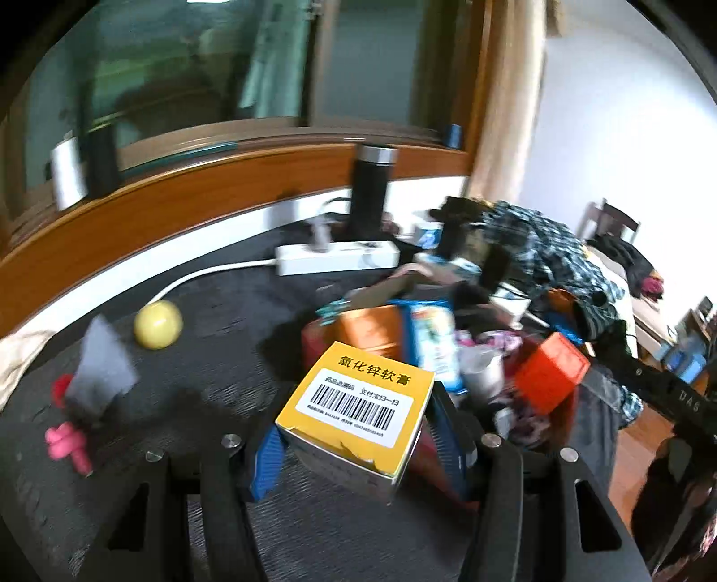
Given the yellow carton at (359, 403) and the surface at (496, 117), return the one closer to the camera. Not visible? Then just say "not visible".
yellow carton at (359, 403)
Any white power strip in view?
yep
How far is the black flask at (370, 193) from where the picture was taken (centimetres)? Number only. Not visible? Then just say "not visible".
41.2
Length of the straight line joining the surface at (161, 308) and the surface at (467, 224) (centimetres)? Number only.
43.2
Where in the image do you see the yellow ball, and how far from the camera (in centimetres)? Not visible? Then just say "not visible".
(158, 325), 24.2 centimeters
